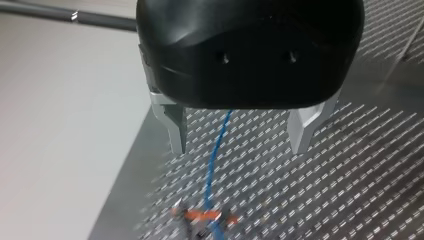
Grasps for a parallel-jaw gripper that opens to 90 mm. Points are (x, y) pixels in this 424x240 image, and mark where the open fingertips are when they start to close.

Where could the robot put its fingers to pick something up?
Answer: [[203, 152], [225, 156]]

